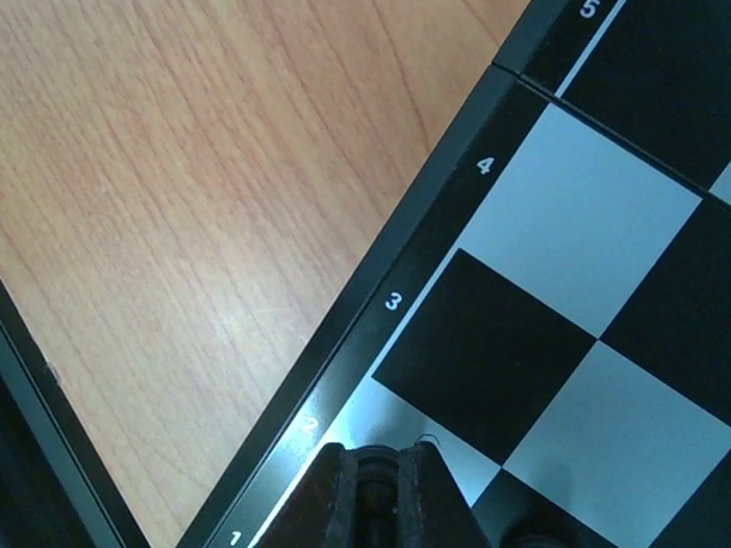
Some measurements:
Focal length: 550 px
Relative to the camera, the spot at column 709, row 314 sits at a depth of 0.100 m.
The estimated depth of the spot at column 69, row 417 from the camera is 0.148 m.
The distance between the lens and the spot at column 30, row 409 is 0.153 m.
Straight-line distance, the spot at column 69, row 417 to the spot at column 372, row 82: 0.117 m.
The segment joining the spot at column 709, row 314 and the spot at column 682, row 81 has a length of 0.043 m.
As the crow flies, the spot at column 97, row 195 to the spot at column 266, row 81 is 0.050 m.
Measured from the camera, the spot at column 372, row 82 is 0.122 m away.
